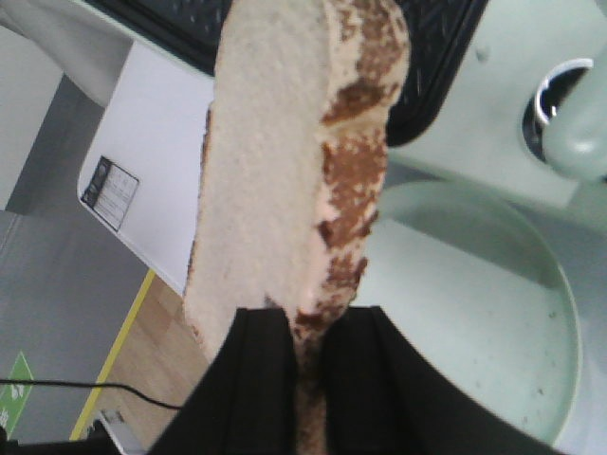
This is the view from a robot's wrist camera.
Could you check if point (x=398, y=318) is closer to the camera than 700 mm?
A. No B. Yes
B

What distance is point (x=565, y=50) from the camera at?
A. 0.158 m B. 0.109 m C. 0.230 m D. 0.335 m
C

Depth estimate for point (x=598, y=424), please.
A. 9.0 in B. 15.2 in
A

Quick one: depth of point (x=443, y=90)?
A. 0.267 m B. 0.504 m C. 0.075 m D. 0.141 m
A

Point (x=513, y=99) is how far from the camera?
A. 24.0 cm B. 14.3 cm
A

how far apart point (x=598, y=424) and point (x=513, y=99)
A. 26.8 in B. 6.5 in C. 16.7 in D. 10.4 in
B

